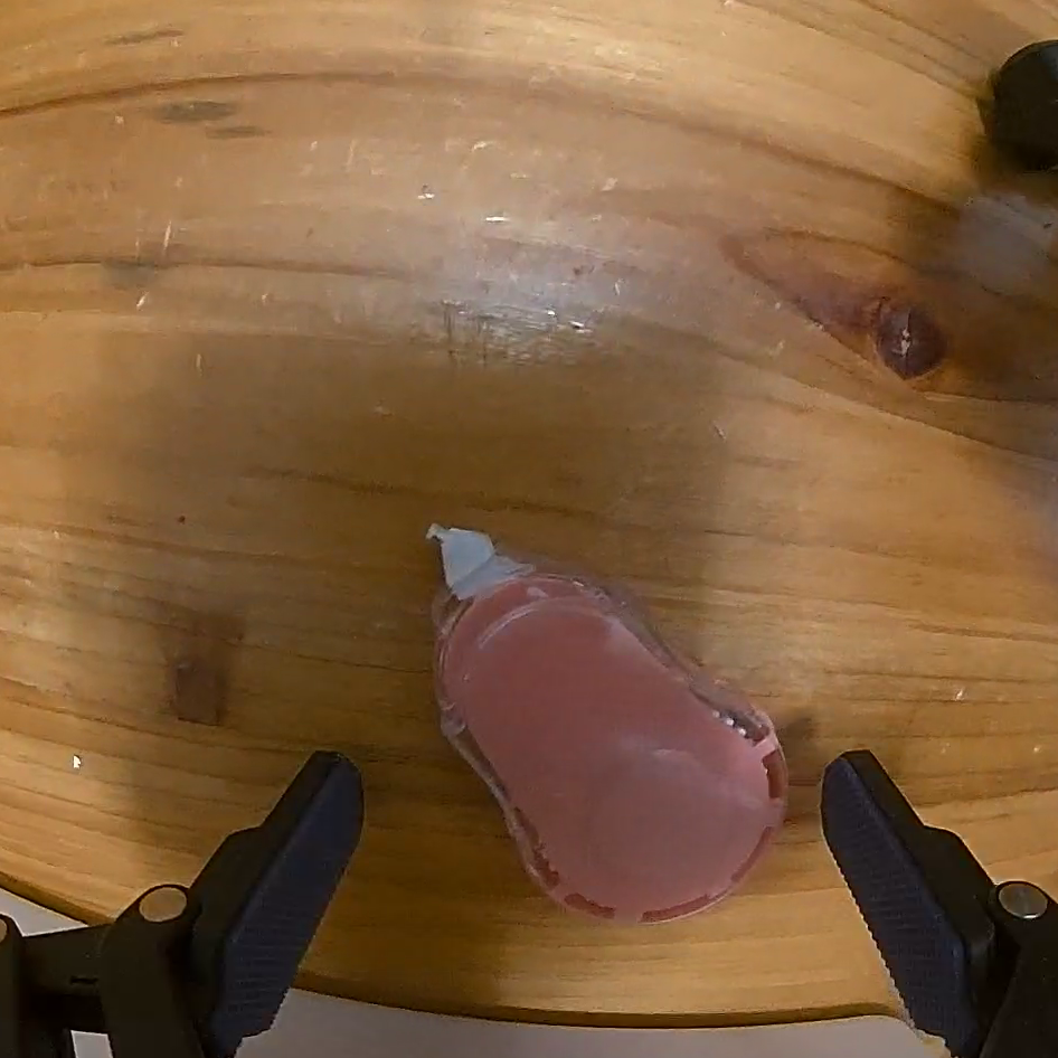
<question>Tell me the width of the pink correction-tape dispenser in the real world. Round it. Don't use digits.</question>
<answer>four centimetres</answer>
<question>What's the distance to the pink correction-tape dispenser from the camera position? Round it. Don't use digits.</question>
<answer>ten centimetres</answer>
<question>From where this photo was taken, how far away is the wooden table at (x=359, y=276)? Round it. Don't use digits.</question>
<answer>ten centimetres</answer>
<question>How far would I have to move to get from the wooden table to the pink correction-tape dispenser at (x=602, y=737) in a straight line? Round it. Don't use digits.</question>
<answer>eight centimetres</answer>
